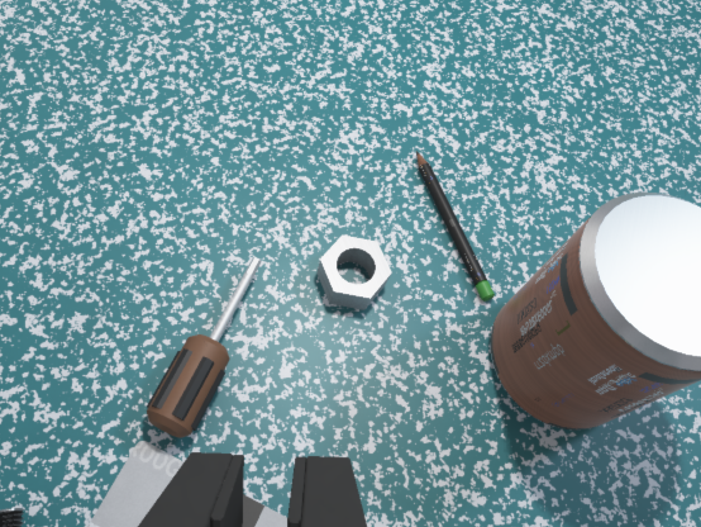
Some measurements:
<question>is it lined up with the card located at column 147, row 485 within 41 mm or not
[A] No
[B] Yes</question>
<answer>A</answer>
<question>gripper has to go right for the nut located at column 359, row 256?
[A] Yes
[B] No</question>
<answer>A</answer>
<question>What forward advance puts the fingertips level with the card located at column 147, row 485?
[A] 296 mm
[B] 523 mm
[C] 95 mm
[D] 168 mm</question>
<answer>D</answer>
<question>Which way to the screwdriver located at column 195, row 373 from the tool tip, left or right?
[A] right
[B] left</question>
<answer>B</answer>
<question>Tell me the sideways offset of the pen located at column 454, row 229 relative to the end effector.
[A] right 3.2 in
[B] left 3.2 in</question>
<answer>A</answer>
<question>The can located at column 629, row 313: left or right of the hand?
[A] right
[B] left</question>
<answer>A</answer>
